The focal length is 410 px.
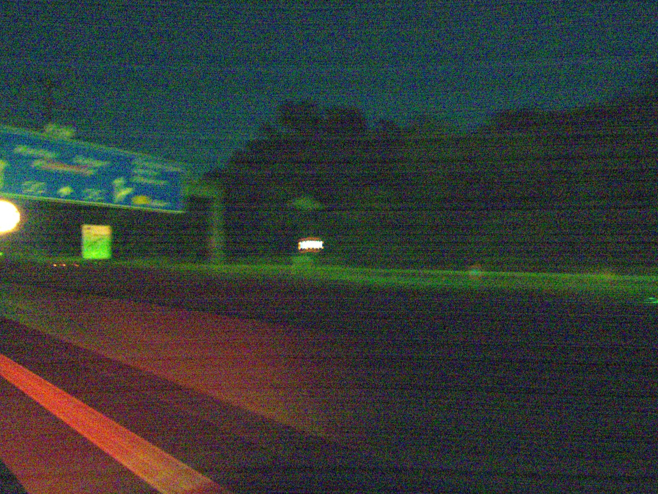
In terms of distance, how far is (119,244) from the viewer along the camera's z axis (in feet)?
174

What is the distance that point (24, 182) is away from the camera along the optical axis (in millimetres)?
26156

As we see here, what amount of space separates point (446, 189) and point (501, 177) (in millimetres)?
3540

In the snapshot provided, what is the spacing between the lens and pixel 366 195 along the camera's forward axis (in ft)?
103

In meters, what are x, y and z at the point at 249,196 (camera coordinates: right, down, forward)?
(-9.01, -5.59, 45.99)

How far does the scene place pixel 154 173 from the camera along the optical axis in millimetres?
33447

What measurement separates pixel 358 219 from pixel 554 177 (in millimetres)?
16843

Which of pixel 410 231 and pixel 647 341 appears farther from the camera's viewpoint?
pixel 410 231

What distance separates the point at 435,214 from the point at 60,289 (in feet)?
84.6

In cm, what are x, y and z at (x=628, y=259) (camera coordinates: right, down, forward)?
(1438, 57, 2061)

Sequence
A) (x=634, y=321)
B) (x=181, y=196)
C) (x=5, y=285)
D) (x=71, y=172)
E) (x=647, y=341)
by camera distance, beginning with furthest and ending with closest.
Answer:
1. (x=181, y=196)
2. (x=71, y=172)
3. (x=5, y=285)
4. (x=634, y=321)
5. (x=647, y=341)

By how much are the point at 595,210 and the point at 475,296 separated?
22.7 metres

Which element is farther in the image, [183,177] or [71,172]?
[183,177]

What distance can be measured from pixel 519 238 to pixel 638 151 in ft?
32.6

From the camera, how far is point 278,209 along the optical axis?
36509 millimetres

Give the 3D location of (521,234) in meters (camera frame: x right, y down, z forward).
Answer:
(10.43, -0.65, 22.98)

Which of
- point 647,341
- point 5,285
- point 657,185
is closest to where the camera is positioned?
point 647,341

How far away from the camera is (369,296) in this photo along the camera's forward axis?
3667mm

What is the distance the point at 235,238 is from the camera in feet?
137

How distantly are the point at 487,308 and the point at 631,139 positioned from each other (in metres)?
29.9

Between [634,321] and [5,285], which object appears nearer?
[634,321]

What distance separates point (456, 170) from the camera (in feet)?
106

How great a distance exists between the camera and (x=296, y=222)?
35.9 metres
